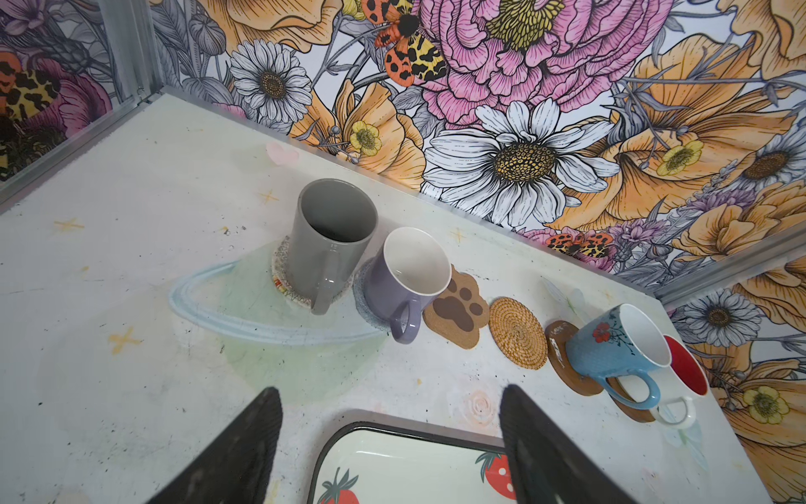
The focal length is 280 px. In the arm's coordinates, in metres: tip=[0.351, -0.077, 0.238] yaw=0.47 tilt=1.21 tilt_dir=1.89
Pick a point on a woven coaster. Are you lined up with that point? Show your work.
Woven coaster: pixel (283, 279)
Where the gripper would land, going straight down: (291, 471)
Error right in the picture ≈ -0.048 m
Error up in the picture ≈ 0.170 m
Picture right, in the arm's axes = (cos(yaw), sin(yaw)) = (cos(0.47), sin(0.47)) = (0.892, 0.453)
Picture up, in the arm's axes = (-sin(yaw), cos(yaw)) = (-0.453, 0.892)
Move = error right · picture right + error up · picture up = -0.048 · (0.892, 0.453) + 0.170 · (-0.453, 0.892) = (-0.120, 0.130) m
Goal = tip + move = (0.351, -0.077) + (-0.120, 0.130) = (0.231, 0.053) m
Distance to move = √((-0.120)² + 0.130²) = 0.177 m
Lined up (within 0.02 m)? 0.177 ≥ 0.02, so no
